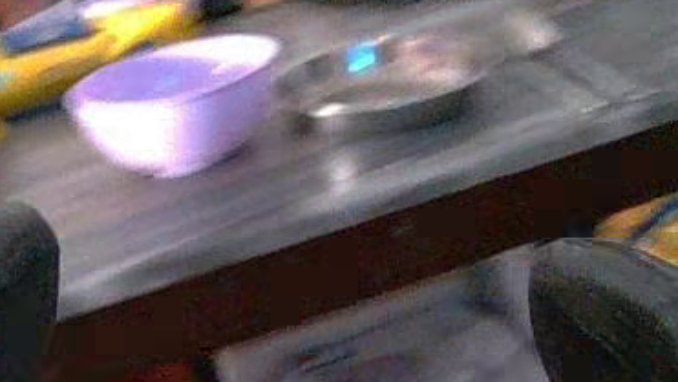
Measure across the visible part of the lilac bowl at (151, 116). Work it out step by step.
Real size ≈ 12.3 cm
Edges: (86, 135), (271, 84)
Apparent size = √((271 − 86)² + (135 − 84)²) = 192 px
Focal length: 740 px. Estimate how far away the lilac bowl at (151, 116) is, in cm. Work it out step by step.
Distance = focal length × real size ÷ apparent size = 740 × 12.3 ÷ 192 = 47.4 cm
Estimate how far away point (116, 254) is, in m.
0.42
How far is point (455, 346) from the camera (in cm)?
96.9
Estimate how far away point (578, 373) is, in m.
0.09
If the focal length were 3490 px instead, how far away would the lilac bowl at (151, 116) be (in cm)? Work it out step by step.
Distance = focal length × real size ÷ apparent size = 3490 × 12.3 ÷ 192 = 223.6 cm
